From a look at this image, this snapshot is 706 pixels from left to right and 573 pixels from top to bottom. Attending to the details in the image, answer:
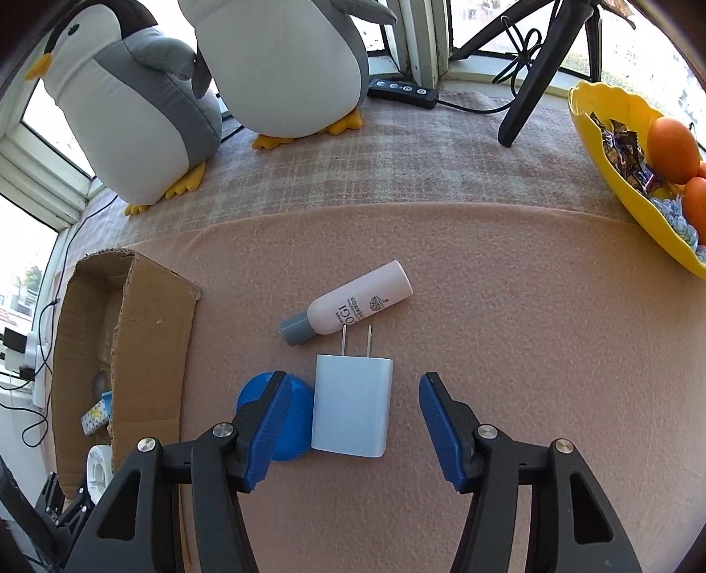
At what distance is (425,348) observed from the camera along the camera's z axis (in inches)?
5.39

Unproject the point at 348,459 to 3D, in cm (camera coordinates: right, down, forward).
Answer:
(-0.3, 9.1, 12.5)

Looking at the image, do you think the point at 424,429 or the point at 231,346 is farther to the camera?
the point at 231,346

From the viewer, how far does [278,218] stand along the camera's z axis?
0.188 metres

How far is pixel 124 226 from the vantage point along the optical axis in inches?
10.53

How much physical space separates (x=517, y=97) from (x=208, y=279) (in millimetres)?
271

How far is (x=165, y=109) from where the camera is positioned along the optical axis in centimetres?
16.8

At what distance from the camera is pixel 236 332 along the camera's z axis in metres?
0.166

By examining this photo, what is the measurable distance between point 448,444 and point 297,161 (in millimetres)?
222

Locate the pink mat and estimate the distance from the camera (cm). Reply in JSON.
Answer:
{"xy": [509, 331], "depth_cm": 12.9}

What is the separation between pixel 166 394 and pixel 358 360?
0.133 metres

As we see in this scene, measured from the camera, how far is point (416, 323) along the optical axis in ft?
0.467

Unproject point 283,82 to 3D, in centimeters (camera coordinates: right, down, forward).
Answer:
(-5.1, -15.2, 15.7)

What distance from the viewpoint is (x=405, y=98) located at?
0.681ft

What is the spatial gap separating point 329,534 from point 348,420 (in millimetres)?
82

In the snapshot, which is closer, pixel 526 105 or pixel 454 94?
pixel 526 105

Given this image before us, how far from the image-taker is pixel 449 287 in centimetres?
14.5

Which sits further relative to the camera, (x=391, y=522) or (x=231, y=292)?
(x=231, y=292)
